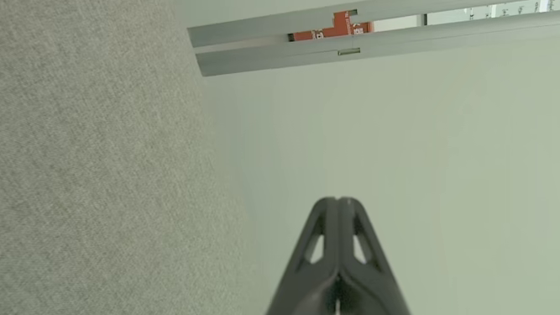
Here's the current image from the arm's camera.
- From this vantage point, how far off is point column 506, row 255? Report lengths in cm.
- 78.4 centimetres
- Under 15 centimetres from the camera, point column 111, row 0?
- no
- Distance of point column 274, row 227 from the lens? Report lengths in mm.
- 840 millimetres
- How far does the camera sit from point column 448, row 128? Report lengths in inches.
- 26.5 inches
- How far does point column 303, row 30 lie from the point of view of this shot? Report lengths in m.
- 0.636 metres
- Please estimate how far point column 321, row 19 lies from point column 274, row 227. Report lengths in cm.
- 41.8 centimetres
